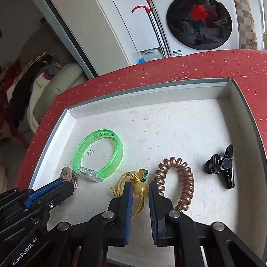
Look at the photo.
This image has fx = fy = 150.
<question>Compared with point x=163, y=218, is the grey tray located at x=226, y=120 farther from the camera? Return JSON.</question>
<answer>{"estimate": true}</answer>
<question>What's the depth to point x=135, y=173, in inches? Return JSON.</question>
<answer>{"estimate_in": 5.9}</answer>
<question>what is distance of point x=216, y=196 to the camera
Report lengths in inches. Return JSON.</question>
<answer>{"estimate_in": 4.5}</answer>
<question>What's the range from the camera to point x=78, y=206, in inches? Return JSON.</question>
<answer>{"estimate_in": 6.4}</answer>
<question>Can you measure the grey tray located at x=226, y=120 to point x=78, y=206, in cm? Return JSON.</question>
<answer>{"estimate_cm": 22.1}</answer>
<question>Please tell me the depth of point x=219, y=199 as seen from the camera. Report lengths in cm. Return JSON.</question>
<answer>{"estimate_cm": 11.0}</answer>
